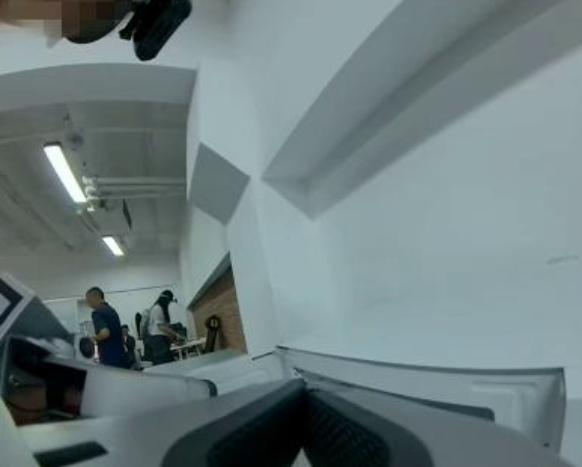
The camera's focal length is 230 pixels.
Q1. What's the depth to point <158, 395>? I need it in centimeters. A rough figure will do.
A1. approximately 8 cm

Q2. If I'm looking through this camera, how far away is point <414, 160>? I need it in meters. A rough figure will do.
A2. approximately 0.42 m

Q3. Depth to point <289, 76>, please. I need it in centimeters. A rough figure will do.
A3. approximately 54 cm

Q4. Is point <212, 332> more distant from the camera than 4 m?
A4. no

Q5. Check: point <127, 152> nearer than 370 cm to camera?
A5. yes

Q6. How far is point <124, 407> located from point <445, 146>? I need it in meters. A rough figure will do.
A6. approximately 0.52 m

